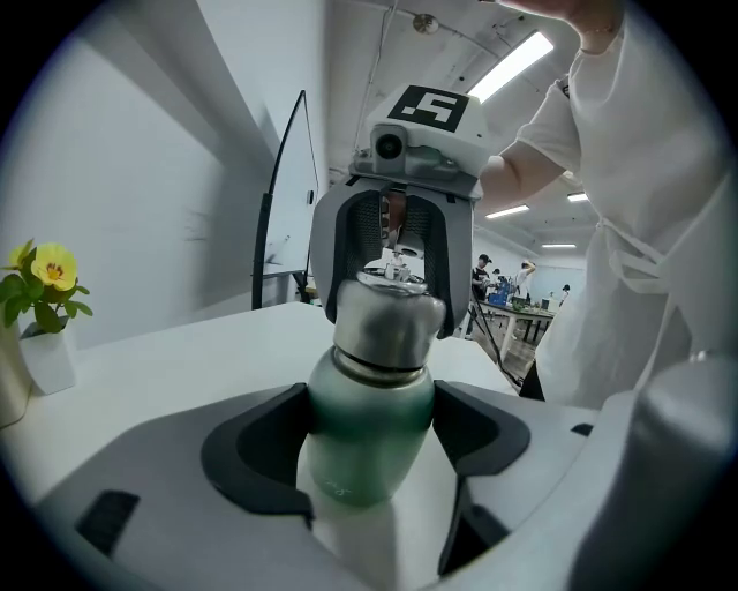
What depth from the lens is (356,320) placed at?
8.0 cm

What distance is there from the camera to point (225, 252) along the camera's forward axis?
2.460 ft

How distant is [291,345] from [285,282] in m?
2.089

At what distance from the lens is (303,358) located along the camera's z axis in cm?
26.2

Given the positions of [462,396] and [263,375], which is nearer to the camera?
[462,396]

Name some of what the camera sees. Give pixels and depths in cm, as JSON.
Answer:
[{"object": "silver lid", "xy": [391, 315], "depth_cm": 7.6}, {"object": "green metal bottle", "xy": [367, 434], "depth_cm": 7.7}]

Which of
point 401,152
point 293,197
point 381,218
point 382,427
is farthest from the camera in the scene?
point 293,197

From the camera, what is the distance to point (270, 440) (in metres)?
0.062

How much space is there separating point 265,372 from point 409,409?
0.210 metres

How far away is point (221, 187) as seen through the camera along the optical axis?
0.593 m

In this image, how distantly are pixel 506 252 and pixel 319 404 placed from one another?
6012 mm

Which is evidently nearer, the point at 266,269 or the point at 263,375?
the point at 263,375

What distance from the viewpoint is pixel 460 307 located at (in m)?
0.090

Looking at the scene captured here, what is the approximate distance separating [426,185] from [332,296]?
101mm

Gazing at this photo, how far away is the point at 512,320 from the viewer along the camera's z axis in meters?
1.596

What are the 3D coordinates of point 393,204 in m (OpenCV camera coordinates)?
(0.021, -0.077, 0.133)

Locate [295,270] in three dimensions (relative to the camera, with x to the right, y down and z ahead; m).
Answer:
(-0.542, -0.205, 1.240)

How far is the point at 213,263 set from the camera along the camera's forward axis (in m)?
0.675
